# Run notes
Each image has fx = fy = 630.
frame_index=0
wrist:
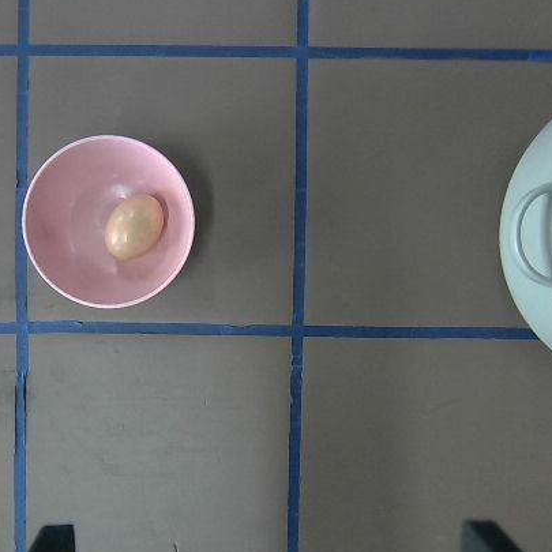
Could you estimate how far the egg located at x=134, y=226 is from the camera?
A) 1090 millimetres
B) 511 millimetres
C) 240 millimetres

B

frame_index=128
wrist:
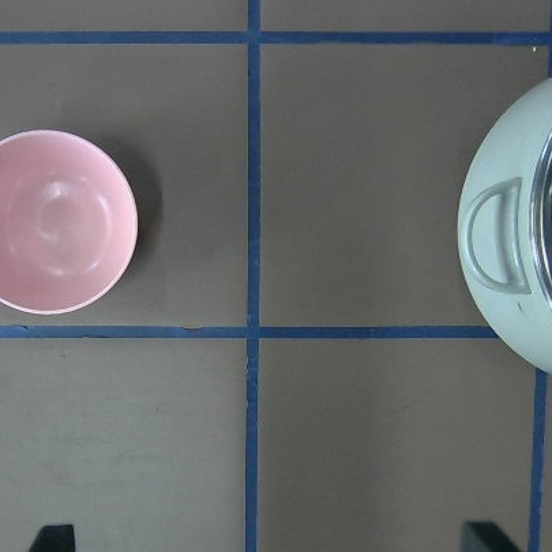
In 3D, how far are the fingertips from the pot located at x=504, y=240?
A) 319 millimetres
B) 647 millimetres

A

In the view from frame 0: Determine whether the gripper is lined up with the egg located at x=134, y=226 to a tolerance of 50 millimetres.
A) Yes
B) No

B

